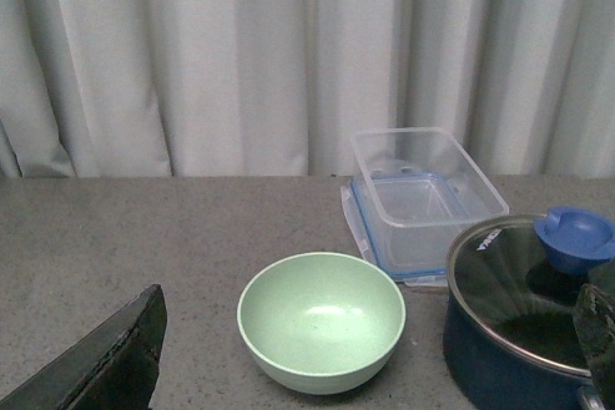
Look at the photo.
Input: For alignment with the green bowl at (x=319, y=319), how should the TCP move across and up or down in its own frame? Round it.
Output: left by 0 in, then down by 10 in
Input: Robot self-check: advance 5.2 in in gripper direction; still short of the green bowl at (x=319, y=319)?
Output: yes
